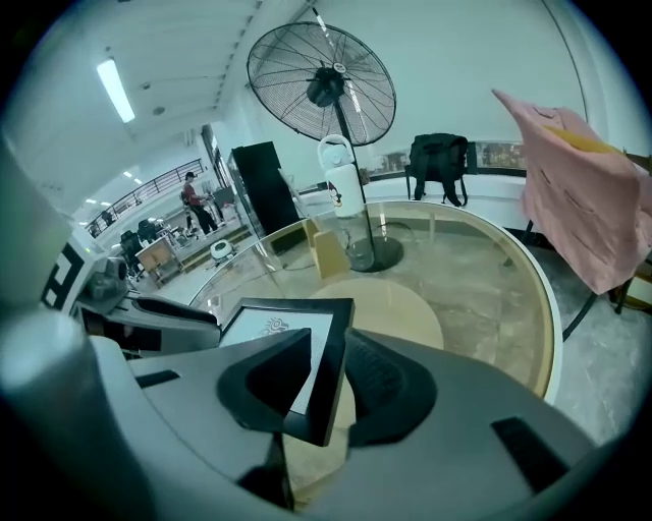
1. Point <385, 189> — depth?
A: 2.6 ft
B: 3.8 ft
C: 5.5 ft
B: 3.8 ft
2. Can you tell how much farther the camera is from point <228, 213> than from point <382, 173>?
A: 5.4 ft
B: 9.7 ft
A: 5.4 ft
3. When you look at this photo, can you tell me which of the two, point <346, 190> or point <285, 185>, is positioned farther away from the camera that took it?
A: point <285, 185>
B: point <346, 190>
A: point <285, 185>
